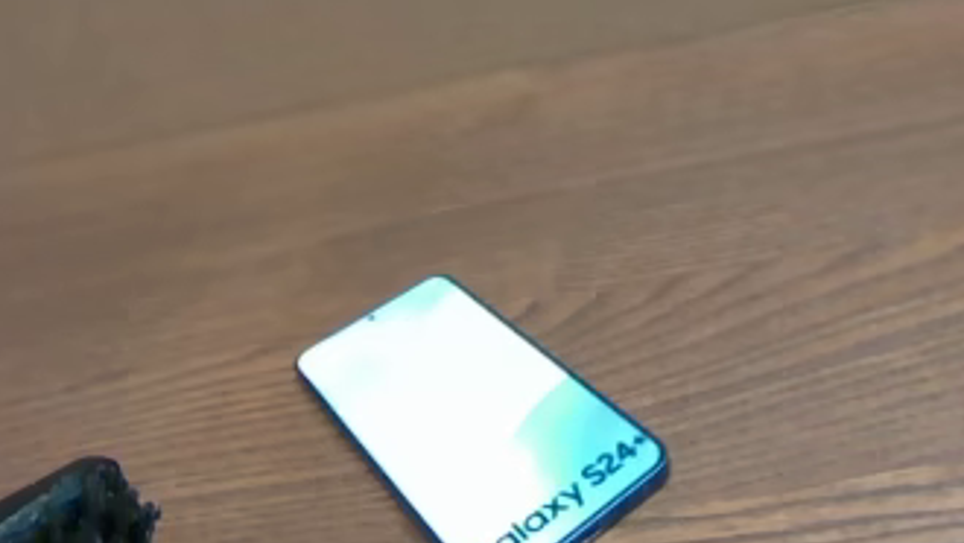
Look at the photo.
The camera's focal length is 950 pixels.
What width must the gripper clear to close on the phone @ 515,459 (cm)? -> Just about 7.5 centimeters.
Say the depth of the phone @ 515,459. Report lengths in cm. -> Roughly 31.8 centimeters.
